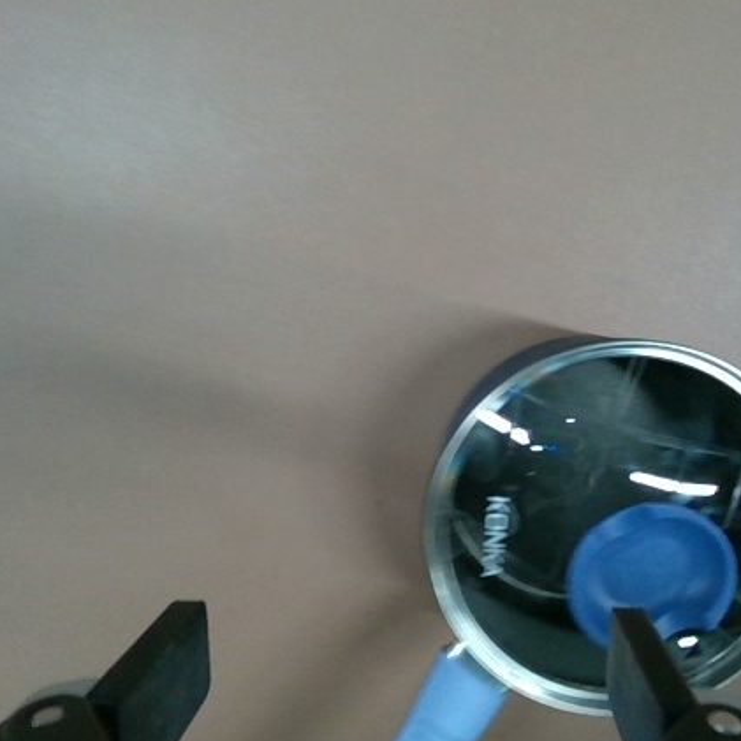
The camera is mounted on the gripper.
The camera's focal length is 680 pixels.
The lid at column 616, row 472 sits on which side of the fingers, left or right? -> right
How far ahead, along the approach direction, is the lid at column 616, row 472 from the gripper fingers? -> 0.151 m
